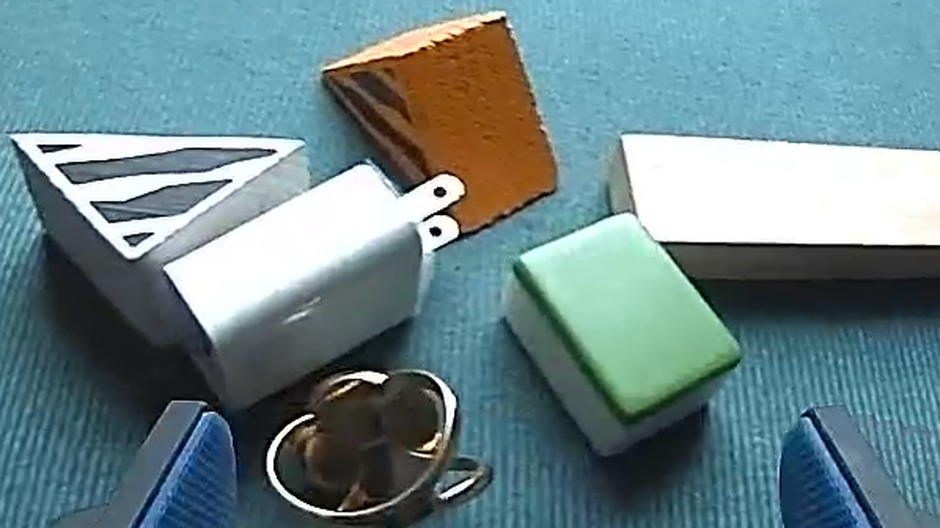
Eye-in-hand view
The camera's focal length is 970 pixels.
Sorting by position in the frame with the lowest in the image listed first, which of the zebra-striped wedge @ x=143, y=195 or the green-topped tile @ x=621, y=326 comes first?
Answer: the green-topped tile
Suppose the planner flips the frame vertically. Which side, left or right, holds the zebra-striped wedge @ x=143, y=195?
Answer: left
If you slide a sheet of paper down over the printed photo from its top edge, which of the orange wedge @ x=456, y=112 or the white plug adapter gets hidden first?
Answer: the orange wedge
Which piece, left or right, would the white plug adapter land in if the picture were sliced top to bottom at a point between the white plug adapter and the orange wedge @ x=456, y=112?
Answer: left
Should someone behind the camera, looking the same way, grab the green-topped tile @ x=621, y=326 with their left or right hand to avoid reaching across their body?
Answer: right
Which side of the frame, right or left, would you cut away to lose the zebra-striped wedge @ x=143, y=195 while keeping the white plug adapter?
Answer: left
